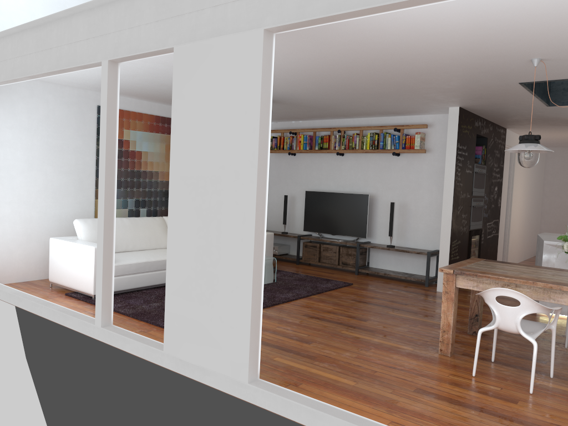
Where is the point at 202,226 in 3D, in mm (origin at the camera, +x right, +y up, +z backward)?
(-523, -87, -3167)

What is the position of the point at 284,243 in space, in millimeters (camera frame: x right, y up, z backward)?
(5, -568, -9068)

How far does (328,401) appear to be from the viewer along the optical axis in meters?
3.14

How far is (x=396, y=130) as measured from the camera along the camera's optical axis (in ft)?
24.6

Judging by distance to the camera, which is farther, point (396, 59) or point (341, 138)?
point (341, 138)

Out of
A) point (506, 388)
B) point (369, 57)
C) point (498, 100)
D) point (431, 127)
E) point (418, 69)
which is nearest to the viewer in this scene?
point (506, 388)

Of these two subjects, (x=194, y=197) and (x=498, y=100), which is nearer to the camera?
(x=194, y=197)

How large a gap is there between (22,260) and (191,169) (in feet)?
13.1

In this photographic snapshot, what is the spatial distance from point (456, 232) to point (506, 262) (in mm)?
2207

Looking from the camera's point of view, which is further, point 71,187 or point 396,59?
point 71,187

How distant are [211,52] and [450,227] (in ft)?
15.2

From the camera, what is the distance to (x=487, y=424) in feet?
9.65

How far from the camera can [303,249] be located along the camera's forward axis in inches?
330

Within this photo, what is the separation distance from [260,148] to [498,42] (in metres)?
2.12

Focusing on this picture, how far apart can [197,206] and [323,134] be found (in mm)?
5603

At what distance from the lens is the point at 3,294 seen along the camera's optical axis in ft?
17.0

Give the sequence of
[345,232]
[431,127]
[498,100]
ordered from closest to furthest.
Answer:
[498,100] < [431,127] < [345,232]

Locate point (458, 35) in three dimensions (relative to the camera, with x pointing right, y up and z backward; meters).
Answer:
(1.27, 1.29, -3.57)

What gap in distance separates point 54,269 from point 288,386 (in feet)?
12.2

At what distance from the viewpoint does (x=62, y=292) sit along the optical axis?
5.70 m

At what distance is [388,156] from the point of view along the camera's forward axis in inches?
306

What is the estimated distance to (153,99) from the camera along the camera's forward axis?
282 inches

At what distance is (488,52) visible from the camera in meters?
3.97
